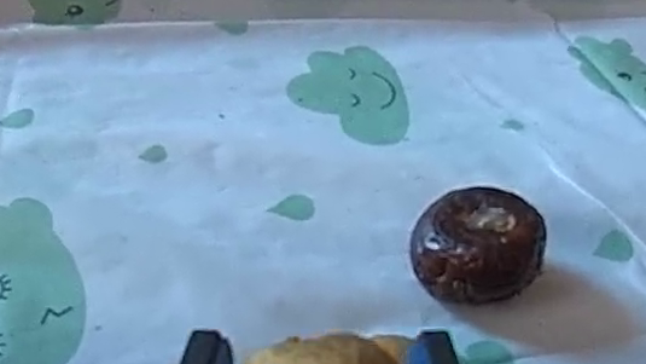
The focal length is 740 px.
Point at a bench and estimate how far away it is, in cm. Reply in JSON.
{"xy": [159, 115], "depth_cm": 25.2}
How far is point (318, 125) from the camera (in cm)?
25.6
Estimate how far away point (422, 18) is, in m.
0.326
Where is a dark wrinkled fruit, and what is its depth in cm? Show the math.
Location: (476, 244)
Edge pixels: (409, 246), (545, 246)
Apparent size = 545 - 409 = 136 px
Physical size ≈ 3.6 cm
Distance = focal length * physical size / apparent size = 740 * 3.6 / 136 = 19.6 cm
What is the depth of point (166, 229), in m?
0.209
